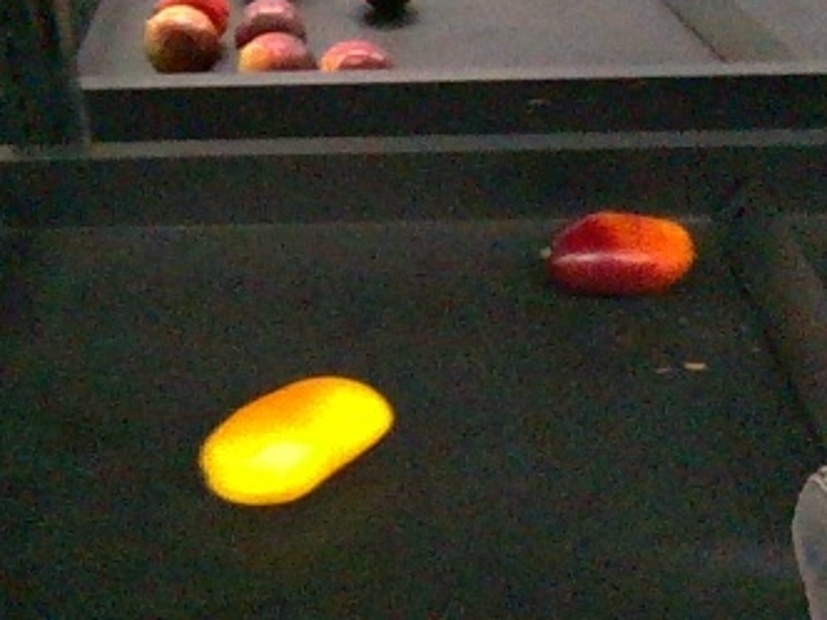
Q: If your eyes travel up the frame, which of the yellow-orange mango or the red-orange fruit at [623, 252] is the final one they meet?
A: The red-orange fruit.
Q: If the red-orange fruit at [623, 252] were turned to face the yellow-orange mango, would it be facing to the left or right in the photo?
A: Left.
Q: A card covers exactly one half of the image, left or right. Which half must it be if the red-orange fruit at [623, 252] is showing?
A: Left.
